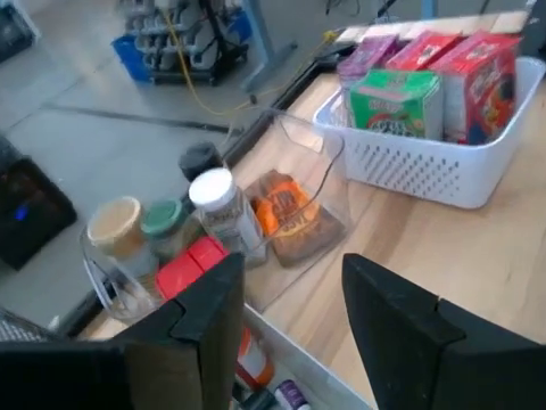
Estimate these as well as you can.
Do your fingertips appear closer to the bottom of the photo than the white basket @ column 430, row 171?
Yes.

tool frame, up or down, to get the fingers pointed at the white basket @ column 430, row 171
Down.

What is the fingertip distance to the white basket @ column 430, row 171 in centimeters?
29.0 cm.

